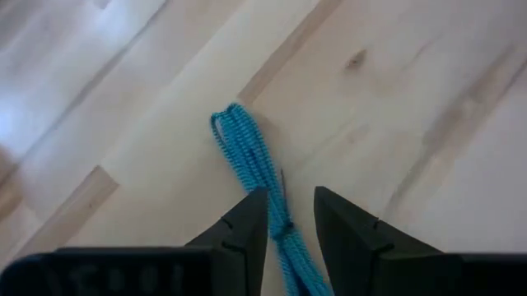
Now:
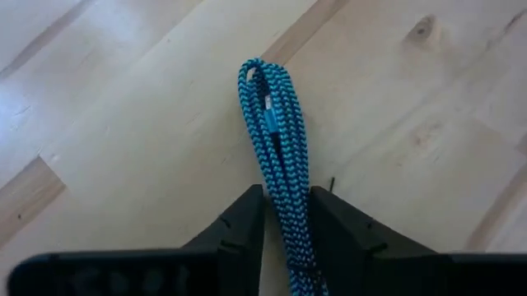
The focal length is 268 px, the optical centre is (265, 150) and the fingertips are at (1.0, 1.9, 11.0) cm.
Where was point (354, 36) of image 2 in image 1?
[308, 68]
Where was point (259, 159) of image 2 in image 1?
[237, 170]
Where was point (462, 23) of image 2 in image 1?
[384, 54]
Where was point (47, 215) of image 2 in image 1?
[108, 204]
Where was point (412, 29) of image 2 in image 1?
[348, 60]
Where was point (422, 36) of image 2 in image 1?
[355, 66]
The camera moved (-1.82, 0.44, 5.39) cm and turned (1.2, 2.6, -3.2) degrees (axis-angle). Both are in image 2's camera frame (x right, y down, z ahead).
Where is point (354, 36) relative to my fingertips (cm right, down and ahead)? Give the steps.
Match in image 1: (308, 68)
Lens distortion: small
Corrected for the turn = (308, 68) rotated by (-1.2, -2.6, 3.2) degrees = (300, 77)
Disparity in x = 300 - 354 = -54 px
Pixels from centre = 300 - 265 = 35 px
Depth = (focal length * move right - pixels from centre * move ahead) / disparity = (268 * (-1.82) - 35 * 5.39) / (-54) = (-487.76 - 188.65) / (-54) = -676.41 / (-54) = 12.5 cm
Right of the camera = (x - centre x) * depth / focal length = (354 - 265) * 12.5 / 268 = 4.2 cm
Down from the camera = (y - centre y) * depth / focal length = (36 - 150) * 12.5 / 268 = -5.3 cm
From the fingertips = (right, down, depth) - fingertips = (4.2, -5.3, 12.5) - (1.0, 1.9, 11.0) = (3.2, -7.2, 1.5) cm
Would the fingertips close on that exact spot? no
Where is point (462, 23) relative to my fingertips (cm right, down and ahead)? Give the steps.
Match in image 1: (384, 54)
Lens distortion: small
Corrected for the turn = (384, 54) rotated by (-1.2, -2.6, 3.2) degrees = (374, 68)
Disparity in x = 374 - 462 = -88 px
Pixels from centre = 374 - 265 = 109 px
Depth = (focal length * move right - pixels from centre * move ahead) / disparity = (268 * (-1.82) - 109 * 5.39) / (-88) = (-487.76 - 587.51) / (-88) = -1075.27 / (-88) = 12.2 cm
Right of the camera ~ 9.1 cm
Down from the camera ~ -5.9 cm
From the fingertips = (right, down, depth) - fingertips = (9.1, -5.9, 12.2) - (1.0, 1.9, 11.0) = (8.1, -7.8, 1.2) cm
Would the fingertips close on that exact spot? no
